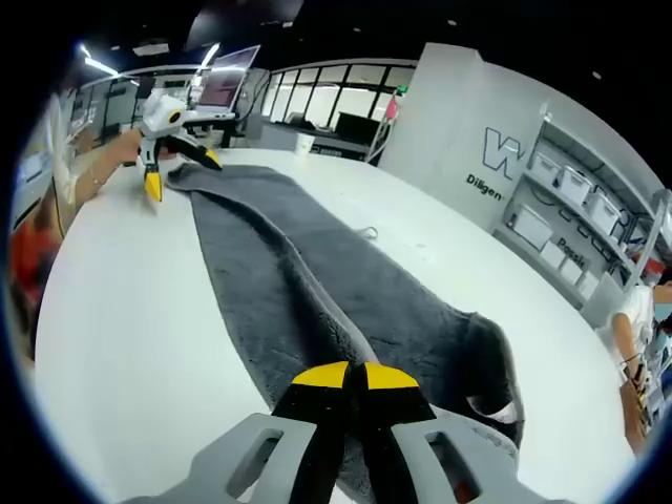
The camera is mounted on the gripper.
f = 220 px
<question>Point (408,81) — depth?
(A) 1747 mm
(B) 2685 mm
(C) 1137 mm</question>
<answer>B</answer>
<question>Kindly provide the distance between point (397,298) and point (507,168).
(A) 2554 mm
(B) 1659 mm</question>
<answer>A</answer>
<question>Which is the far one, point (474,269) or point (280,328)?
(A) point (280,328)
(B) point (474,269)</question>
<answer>B</answer>
